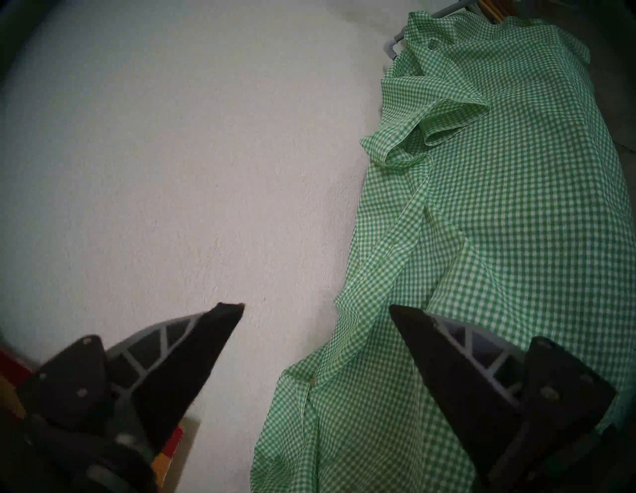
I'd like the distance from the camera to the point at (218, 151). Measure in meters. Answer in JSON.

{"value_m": 0.285}

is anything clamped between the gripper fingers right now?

no, the jaws are open

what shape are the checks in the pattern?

small squares

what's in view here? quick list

green gingham cloth, pale surface, red and yellow object, grey bar-like piece, gripper fingers

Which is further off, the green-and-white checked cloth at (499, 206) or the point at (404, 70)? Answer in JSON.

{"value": "point at (404, 70)"}

